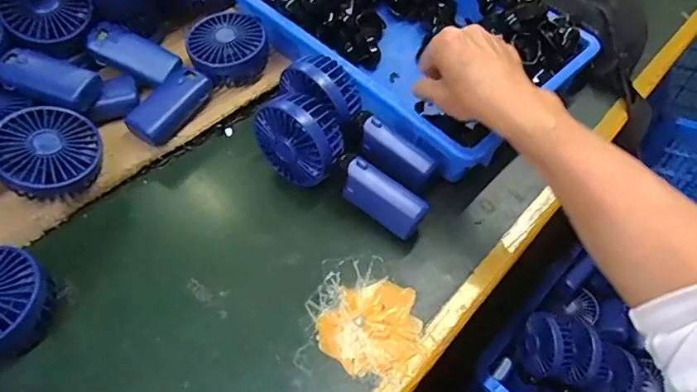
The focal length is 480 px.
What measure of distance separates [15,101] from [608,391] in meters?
0.790

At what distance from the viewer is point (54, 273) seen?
17.03 inches

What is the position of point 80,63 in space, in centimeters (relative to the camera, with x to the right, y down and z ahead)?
(-29.8, -14.8, 53.9)

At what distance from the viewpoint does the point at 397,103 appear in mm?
462

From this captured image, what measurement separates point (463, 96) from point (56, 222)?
0.393 metres

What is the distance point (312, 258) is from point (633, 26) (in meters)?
0.453

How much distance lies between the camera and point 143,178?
497mm

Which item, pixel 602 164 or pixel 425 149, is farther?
pixel 425 149

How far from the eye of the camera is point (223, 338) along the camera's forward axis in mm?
399

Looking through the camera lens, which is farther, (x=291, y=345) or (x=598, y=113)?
(x=598, y=113)

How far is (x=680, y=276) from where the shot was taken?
318 mm

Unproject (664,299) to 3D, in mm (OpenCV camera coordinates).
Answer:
(212, 70, 325)

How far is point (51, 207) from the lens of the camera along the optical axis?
0.456 meters

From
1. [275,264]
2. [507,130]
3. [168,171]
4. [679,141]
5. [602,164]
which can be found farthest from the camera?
[679,141]

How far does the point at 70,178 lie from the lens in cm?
43.2

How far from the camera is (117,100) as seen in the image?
0.506 m

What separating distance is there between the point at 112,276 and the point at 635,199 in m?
0.426

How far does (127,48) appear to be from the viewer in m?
0.520

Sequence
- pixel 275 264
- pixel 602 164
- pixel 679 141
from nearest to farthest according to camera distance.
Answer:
1. pixel 602 164
2. pixel 275 264
3. pixel 679 141

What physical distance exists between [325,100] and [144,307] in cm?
24.8

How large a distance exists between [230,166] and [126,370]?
21.8 cm

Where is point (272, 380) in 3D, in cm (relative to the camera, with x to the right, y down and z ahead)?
(-5.9, 14.5, 37.8)

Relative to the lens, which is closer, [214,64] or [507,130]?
[507,130]
